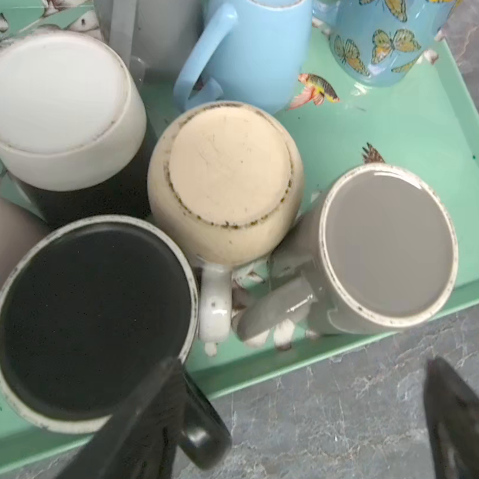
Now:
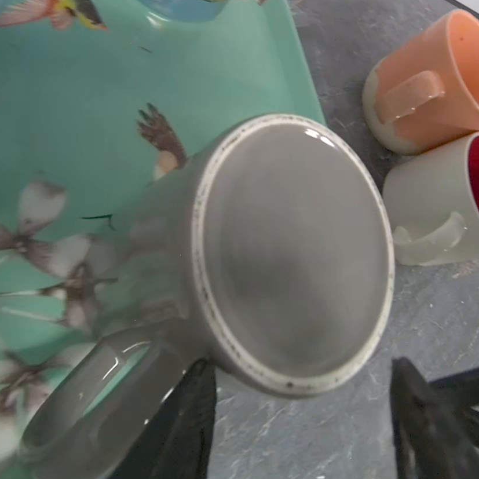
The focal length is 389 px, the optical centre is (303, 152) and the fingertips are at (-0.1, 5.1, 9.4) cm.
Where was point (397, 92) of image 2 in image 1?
out of view
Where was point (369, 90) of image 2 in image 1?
out of view
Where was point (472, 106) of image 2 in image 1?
out of view
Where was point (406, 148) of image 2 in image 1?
out of view
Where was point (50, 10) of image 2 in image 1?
[312, 95]
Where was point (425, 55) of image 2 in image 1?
out of view
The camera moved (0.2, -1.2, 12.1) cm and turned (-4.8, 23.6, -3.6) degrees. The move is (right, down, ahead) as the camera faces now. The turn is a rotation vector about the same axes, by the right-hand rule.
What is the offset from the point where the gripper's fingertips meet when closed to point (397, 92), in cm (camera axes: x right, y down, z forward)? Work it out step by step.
In image 1: out of view, so can't triangulate
Depth by eye ≈ 26.0 cm
Right of the camera ≈ 6.3 cm
Down from the camera ≈ -3.7 cm
Offset = (right, down, depth) − fingertips = (6.3, -3.7, 26.0) − (-0.1, 5.1, 9.4) = (6.4, -8.8, 16.6) cm
Between the fingers? no
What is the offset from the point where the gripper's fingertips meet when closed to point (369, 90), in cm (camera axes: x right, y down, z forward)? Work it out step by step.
In image 1: out of view, so can't triangulate
Depth by eye ≈ 33.0 cm
Right of the camera ≈ 5.6 cm
Down from the camera ≈ -5.0 cm
Offset = (right, down, depth) − fingertips = (5.6, -5.0, 33.0) − (-0.1, 5.1, 9.4) = (5.7, -10.1, 23.6) cm
Between the fingers? no
